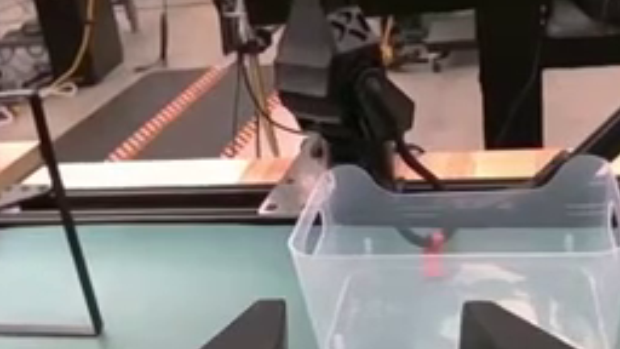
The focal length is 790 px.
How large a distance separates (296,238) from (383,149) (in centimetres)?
16.2

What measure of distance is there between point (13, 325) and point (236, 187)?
236mm

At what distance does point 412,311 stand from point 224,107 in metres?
3.080

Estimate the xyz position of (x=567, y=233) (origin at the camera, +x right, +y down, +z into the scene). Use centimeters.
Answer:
(18.2, 4.2, 55.5)

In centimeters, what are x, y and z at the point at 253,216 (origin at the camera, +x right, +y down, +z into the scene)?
(-4.9, 3.7, 67.8)

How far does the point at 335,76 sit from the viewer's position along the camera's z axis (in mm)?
575

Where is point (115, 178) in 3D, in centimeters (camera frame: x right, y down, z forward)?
(-20.0, 0.4, 80.3)

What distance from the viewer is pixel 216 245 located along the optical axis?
65.1cm

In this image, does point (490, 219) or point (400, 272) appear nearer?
point (400, 272)

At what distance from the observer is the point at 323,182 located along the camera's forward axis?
0.566m

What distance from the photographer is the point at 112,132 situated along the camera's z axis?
3380mm

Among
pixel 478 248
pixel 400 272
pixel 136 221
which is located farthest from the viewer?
pixel 136 221

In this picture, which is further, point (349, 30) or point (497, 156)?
point (497, 156)

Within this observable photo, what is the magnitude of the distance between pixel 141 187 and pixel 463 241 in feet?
1.091

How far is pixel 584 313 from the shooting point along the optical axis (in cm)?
44.3

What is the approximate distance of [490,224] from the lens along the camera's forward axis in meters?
0.583

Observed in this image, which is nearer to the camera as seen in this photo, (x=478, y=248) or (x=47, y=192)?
(x=478, y=248)

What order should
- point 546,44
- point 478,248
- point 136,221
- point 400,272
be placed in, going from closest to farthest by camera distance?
point 400,272
point 478,248
point 136,221
point 546,44

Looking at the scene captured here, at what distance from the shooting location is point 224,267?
0.615m

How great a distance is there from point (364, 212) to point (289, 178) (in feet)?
0.503

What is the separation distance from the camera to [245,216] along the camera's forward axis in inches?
26.80

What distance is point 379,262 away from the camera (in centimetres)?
46.0

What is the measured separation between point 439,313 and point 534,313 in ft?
0.176
